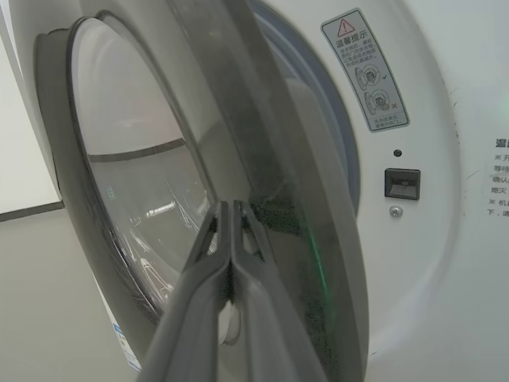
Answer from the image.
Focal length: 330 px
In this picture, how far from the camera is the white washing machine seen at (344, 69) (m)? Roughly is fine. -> 0.26 m.
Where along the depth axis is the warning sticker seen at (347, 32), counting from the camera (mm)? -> 248 mm.
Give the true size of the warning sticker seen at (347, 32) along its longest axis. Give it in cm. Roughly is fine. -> 9 cm.
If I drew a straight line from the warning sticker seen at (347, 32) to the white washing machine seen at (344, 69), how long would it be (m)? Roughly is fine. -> 0.03 m.
